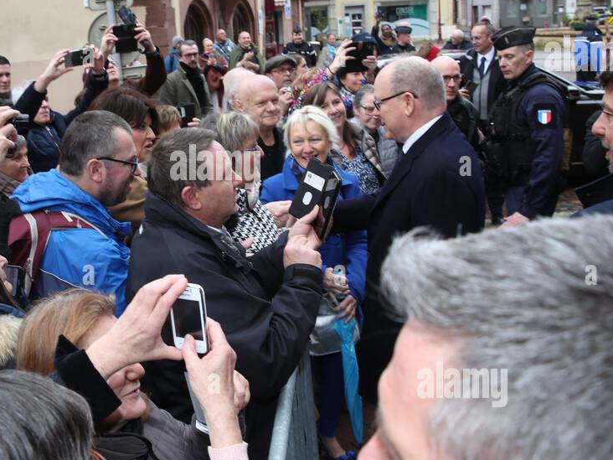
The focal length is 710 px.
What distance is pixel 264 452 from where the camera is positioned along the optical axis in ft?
8.61

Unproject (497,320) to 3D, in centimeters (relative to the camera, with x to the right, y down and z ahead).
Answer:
(24, 11, 94)

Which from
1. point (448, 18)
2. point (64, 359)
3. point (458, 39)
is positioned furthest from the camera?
point (448, 18)

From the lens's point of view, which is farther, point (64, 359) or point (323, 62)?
point (323, 62)

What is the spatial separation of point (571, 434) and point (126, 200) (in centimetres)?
334

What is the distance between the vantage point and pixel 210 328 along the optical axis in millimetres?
1922

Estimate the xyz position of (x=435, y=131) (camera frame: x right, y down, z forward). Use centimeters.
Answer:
(68, -52, 389)

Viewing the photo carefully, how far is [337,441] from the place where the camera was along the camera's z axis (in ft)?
14.5

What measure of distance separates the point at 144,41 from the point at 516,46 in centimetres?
330

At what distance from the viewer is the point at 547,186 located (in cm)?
585

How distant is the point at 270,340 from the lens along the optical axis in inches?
97.6

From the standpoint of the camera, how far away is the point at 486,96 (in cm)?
807

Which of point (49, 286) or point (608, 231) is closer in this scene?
point (608, 231)

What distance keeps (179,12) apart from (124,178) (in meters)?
14.2

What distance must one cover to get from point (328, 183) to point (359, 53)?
4.68m

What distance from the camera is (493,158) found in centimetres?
668

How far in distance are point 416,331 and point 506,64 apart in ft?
18.7

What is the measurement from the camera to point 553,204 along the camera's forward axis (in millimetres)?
6081

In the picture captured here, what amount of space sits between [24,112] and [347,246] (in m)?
2.79

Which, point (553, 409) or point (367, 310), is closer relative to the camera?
point (553, 409)

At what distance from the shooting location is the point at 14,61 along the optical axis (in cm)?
1508

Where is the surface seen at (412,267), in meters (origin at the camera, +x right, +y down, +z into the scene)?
(0.15, 0.05, 1.07)

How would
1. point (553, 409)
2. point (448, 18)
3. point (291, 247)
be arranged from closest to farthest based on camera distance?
1. point (553, 409)
2. point (291, 247)
3. point (448, 18)
